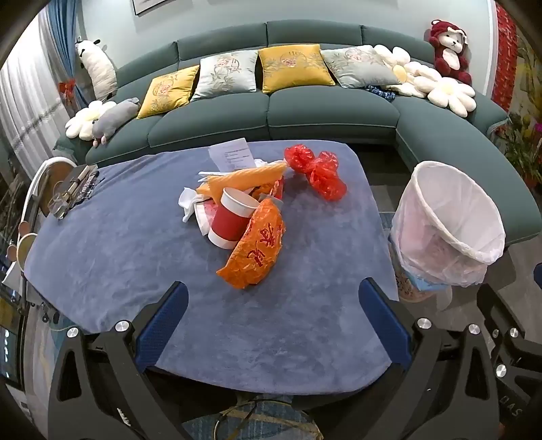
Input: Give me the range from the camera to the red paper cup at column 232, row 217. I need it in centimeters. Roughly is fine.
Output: The depth is 31 centimeters.
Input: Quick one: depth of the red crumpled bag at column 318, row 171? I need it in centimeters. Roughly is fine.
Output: I'd estimate 37 centimeters.
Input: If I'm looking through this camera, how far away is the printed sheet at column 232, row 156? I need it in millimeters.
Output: Around 414 millimeters.
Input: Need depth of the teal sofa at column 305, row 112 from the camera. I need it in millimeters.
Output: Roughly 900 millimeters from the viewpoint.
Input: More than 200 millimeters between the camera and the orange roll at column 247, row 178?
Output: yes
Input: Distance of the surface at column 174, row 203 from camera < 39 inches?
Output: yes
